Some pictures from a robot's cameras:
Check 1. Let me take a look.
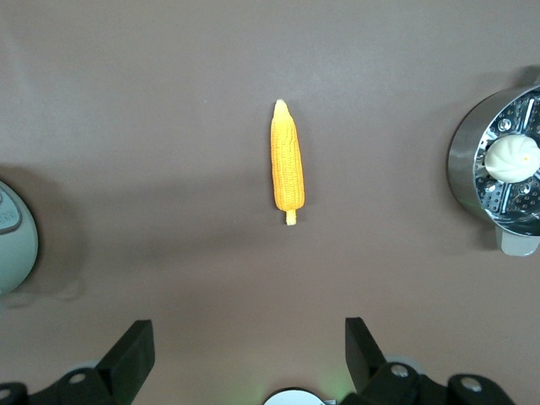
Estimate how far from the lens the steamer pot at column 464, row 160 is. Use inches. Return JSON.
{"result_in": 20.4}
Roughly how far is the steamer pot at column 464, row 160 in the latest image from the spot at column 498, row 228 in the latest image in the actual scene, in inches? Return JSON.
{"result_in": 5.6}
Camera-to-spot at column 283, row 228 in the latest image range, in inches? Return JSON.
{"result_in": 23.4}
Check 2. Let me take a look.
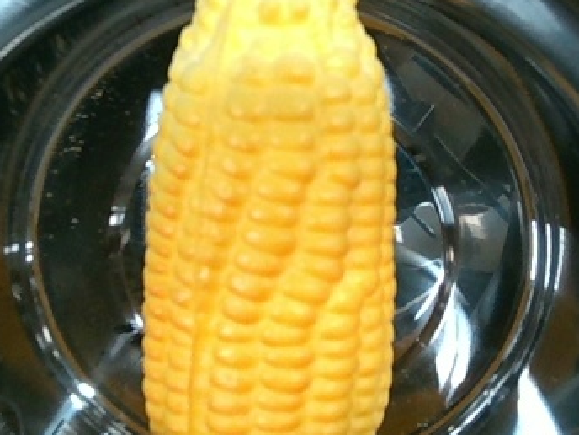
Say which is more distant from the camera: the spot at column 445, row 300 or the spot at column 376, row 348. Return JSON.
{"result": "spot at column 445, row 300"}
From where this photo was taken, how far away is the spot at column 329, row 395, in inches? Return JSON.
{"result_in": 4.3}
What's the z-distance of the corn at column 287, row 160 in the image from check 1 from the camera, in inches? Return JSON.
{"result_in": 20.8}
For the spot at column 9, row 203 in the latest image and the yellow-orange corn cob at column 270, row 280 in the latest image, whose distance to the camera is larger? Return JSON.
{"result": "spot at column 9, row 203 in the latest image"}
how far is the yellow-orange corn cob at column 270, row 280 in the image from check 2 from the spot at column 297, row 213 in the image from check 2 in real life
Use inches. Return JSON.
{"result_in": 0.5}
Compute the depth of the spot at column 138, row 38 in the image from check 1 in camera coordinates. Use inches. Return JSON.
{"result_in": 20.6}
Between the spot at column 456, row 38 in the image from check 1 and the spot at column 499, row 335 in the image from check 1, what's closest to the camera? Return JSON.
{"result": "spot at column 456, row 38 in the image from check 1"}
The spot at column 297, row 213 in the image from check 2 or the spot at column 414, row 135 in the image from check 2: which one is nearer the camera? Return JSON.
{"result": "spot at column 297, row 213 in the image from check 2"}
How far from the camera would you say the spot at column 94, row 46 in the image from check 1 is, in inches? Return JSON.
{"result_in": 20.8}
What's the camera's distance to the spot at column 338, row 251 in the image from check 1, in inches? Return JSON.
{"result_in": 23.7}
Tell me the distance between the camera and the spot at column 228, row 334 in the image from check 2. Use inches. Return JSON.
{"result_in": 4.1}
